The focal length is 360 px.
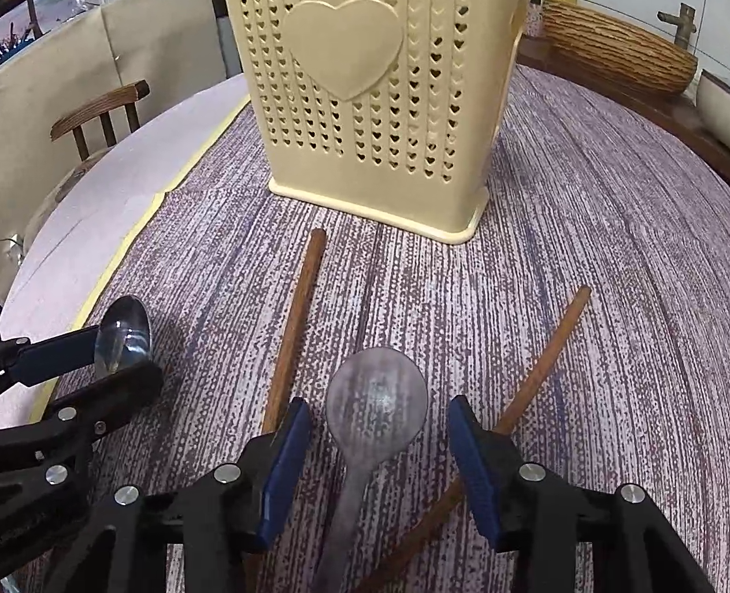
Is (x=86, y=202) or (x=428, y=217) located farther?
(x=86, y=202)

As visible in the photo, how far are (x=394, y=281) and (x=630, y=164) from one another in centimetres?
27.7

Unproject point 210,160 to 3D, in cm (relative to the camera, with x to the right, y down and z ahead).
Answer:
(-12.4, -10.9, 25.2)

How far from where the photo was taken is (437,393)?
12.9 cm

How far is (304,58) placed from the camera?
13.2 cm

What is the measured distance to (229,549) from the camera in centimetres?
5.1

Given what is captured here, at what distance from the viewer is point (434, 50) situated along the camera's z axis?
10.8 cm

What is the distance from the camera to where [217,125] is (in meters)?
0.299

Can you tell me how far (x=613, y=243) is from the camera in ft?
0.585

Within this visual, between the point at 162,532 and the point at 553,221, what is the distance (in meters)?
0.230

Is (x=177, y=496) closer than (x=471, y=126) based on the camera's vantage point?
Yes

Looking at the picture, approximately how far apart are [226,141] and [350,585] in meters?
0.316

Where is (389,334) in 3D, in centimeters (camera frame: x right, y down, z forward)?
(1.0, 1.6, 14.6)

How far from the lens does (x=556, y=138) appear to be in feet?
0.863

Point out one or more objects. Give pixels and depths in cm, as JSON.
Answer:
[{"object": "dull grey spoon", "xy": [377, 403], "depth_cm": 12.7}, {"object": "wicker basket", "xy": [614, 54], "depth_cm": 42.0}]

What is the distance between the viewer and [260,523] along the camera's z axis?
0.062 meters

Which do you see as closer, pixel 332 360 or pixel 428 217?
pixel 332 360

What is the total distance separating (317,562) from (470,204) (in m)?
0.166
